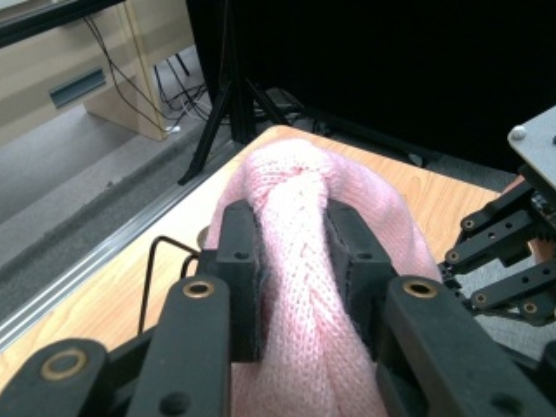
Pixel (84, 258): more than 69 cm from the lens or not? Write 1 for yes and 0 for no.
1
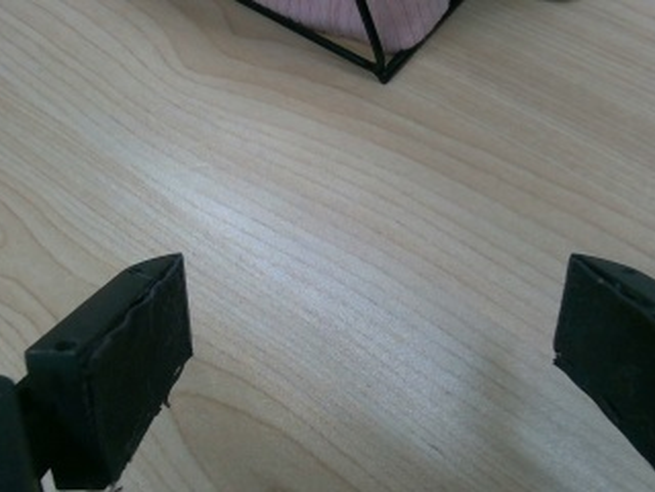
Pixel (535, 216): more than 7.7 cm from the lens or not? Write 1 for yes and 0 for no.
1
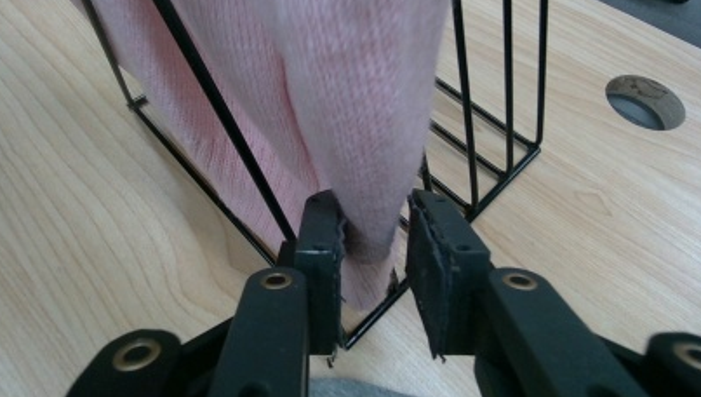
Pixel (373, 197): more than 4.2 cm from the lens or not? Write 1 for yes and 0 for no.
1
